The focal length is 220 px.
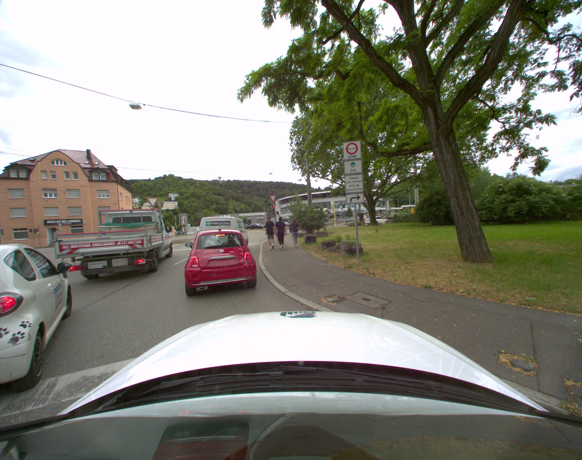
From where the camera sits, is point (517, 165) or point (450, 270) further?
point (517, 165)

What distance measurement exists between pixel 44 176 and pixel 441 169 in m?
58.3

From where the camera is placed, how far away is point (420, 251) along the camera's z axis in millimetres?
7706

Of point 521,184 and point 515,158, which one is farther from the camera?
point 521,184

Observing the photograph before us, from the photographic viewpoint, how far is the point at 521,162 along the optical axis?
7.94 metres

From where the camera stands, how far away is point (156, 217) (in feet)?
30.2

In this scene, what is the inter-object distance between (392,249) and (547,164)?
604 cm

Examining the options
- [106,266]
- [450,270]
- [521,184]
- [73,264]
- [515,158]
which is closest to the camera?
[73,264]

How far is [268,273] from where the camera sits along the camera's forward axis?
265 inches

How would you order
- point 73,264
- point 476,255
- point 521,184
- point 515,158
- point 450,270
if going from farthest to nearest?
point 521,184 > point 515,158 > point 476,255 > point 450,270 > point 73,264

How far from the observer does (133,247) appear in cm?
656

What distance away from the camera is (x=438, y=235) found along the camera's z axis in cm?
1195

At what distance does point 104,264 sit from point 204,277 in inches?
164

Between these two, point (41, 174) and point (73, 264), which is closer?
point (73, 264)

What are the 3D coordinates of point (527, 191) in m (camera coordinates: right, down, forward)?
(17.81, -2.81, 16.71)

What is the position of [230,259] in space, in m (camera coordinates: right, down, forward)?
(-1.50, 0.72, 5.06)

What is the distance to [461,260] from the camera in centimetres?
598

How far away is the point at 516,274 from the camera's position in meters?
4.49

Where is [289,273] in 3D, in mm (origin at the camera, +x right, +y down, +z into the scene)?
(-168, 1319, 6504)

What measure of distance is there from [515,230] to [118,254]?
18.8m

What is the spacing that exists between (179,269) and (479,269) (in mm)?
9060

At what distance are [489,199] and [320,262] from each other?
19.6 metres

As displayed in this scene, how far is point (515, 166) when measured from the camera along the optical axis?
26.5 feet
